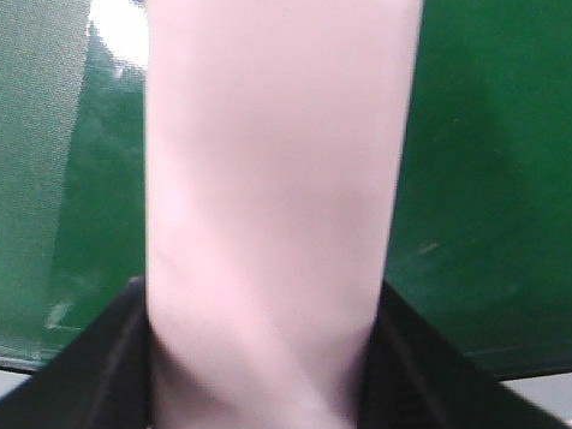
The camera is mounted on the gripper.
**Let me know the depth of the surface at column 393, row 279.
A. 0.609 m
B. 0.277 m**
B

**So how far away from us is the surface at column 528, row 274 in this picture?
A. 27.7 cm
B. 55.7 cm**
A

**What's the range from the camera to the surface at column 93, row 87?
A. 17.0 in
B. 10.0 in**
B

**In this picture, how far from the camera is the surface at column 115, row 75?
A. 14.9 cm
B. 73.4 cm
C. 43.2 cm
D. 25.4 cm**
D

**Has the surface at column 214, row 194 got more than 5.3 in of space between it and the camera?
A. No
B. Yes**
A

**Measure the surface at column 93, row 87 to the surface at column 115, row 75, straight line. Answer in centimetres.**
1.2 cm.

